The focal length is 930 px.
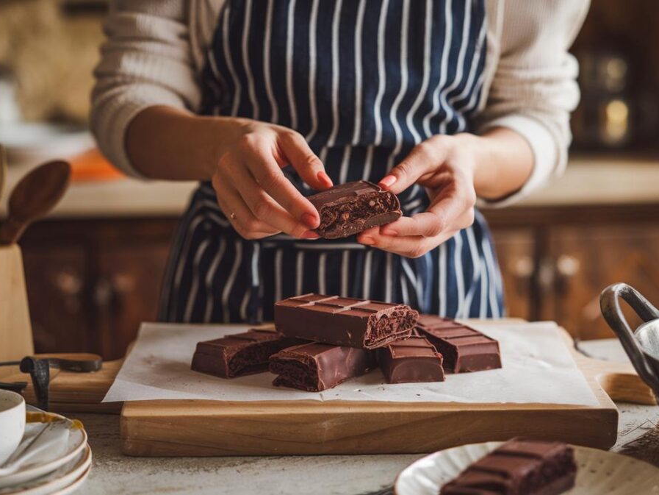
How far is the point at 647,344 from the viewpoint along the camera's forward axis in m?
1.00

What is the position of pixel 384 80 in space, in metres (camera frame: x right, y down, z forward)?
(0.09, -0.26, 1.46)

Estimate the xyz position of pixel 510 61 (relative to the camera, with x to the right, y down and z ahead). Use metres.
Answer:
(0.30, -0.31, 1.55)

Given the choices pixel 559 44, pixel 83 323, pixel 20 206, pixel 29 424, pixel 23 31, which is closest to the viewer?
pixel 29 424

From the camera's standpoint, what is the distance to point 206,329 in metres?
1.42

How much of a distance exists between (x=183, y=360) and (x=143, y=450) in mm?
226

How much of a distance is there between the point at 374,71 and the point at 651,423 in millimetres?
672

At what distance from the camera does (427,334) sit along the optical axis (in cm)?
126

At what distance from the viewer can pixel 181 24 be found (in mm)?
1501

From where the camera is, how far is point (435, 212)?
47.6 inches

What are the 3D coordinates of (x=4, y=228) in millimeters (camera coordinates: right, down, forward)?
(-442, -26, 1280)

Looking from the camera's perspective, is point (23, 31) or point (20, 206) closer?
point (20, 206)

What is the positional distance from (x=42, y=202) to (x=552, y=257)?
1737mm

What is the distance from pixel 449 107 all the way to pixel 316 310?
51cm

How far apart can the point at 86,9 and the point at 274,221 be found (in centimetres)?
216

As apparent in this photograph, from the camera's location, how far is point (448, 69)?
4.88 ft

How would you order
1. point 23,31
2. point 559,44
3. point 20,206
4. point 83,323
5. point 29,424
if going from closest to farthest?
point 29,424
point 20,206
point 559,44
point 83,323
point 23,31

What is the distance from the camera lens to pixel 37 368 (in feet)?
3.72

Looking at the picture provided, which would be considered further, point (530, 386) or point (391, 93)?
point (391, 93)

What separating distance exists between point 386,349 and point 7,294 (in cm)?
52

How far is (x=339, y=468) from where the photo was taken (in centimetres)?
103

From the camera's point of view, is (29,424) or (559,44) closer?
(29,424)

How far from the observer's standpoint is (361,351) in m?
1.18
